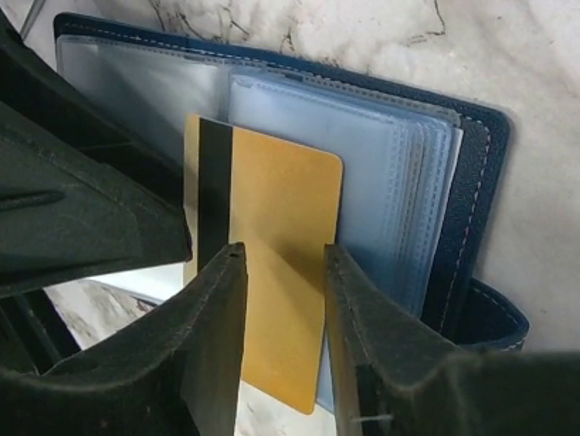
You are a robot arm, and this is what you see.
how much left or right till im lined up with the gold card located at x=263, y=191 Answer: Left 0.6 centimeters
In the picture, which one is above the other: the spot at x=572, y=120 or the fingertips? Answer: The spot at x=572, y=120
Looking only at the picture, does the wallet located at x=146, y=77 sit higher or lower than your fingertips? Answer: Higher
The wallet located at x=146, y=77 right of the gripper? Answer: No
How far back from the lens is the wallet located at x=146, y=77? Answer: 18.7 centimeters
